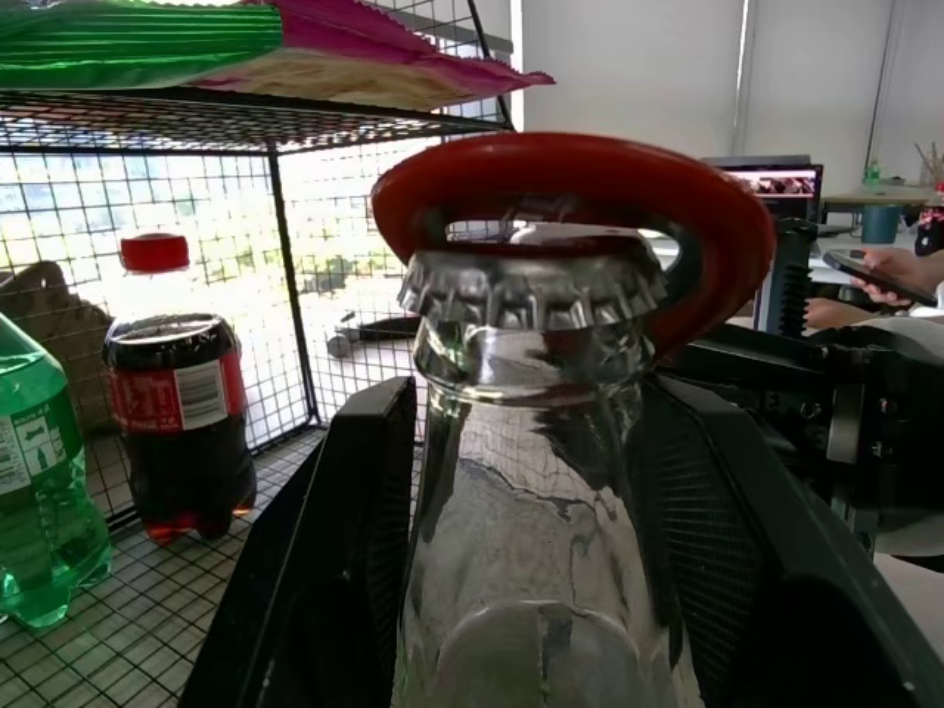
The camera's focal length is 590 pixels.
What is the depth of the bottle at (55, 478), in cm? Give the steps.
Real size ~ 11.8 cm
Edge pixels: (55, 360), (55, 621)
Size in pixels = 621 - 360 = 261 px
Distance from the camera = focal length * real size / size in pixels = 590 * 11.8 / 261 = 26.7 cm
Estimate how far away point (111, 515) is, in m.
0.334
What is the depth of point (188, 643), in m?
0.244
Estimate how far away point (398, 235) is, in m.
0.077
